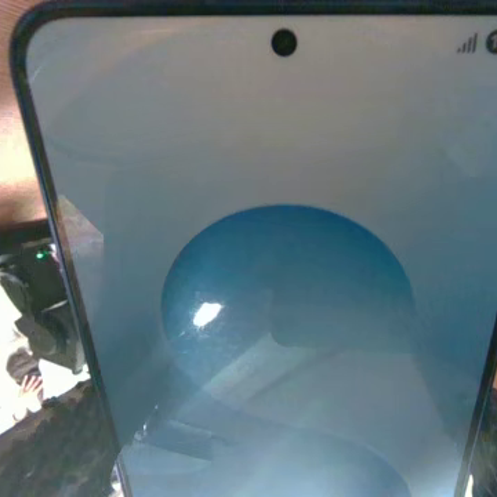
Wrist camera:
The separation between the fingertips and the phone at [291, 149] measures 58 mm.
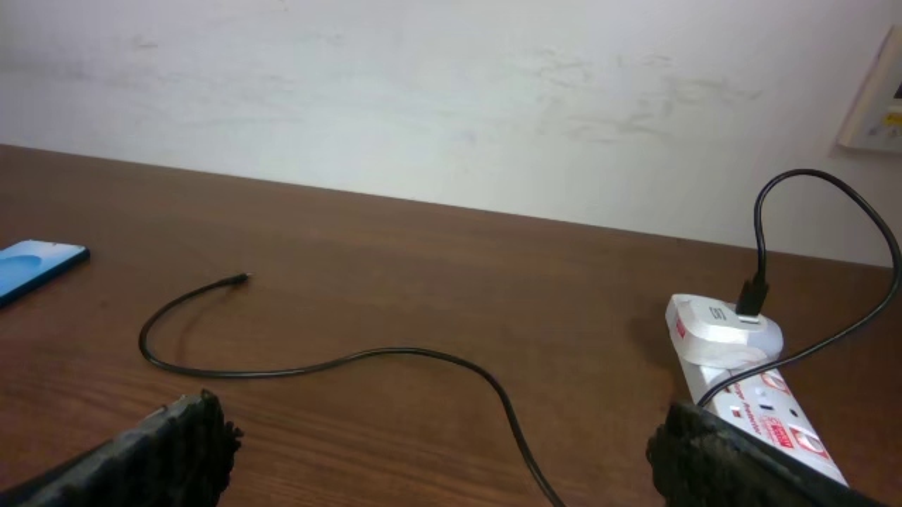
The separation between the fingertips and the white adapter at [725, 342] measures 307 mm.
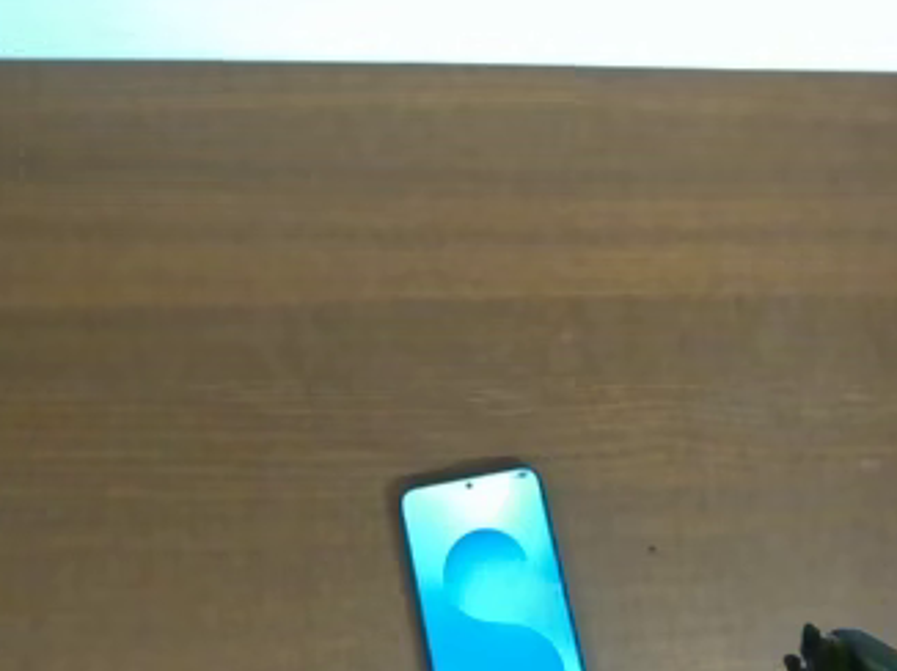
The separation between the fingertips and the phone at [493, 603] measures 368 mm.
